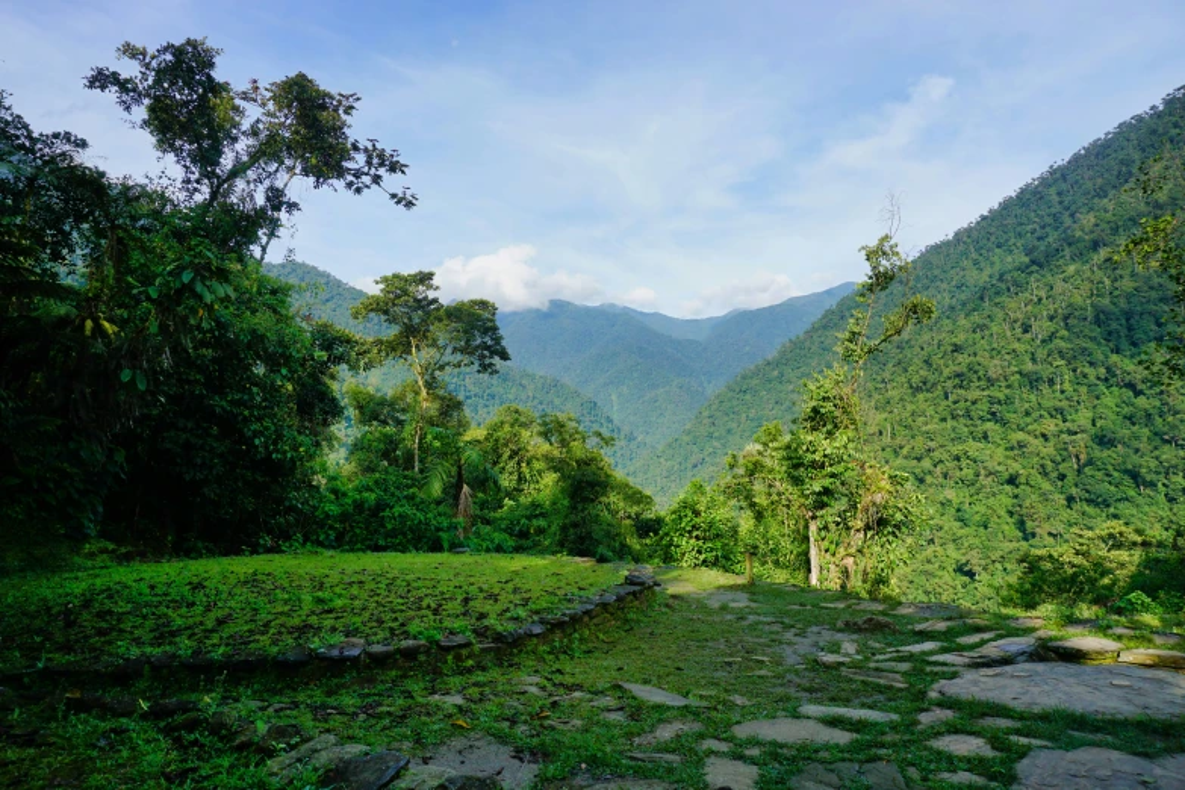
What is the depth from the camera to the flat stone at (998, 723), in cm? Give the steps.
Edge pixels: (975, 721), (1021, 724)
Physical size across the view ≈ 25.9 cm
Apparent size = √((1021 - 975)² + (724 - 721)²) = 46 px
Focal length ≈ 610 px
Distance from the camera = focal length · physical size / apparent size = 610 · 25.9 / 46 = 343.5 cm
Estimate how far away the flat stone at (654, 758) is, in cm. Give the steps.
Edge pixels: (626, 756), (683, 760)
Physical size across the view ≈ 27.6 cm
Apparent size = √((683 - 626)² + (760 - 756)²) = 57 px
Distance from the camera = focal length · physical size / apparent size = 610 · 27.6 / 57 = 295.4 cm
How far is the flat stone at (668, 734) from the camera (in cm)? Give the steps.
Edge pixels: (635, 744), (697, 722)
Physical size across the view ≈ 36.2 cm
Apparent size = √((697 - 635)² + (744 - 722)²) = 66 px
Distance from the camera = focal length · physical size / apparent size = 610 · 36.2 / 66 = 334.6 cm
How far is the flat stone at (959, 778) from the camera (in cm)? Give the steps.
Edge pixels: (935, 777), (991, 782)
Physical size across the view ≈ 25.6 cm
Apparent size = √((991 - 935)² + (782 - 777)²) = 56 px
Distance from the camera = focal length · physical size / apparent size = 610 · 25.6 / 56 = 278.9 cm
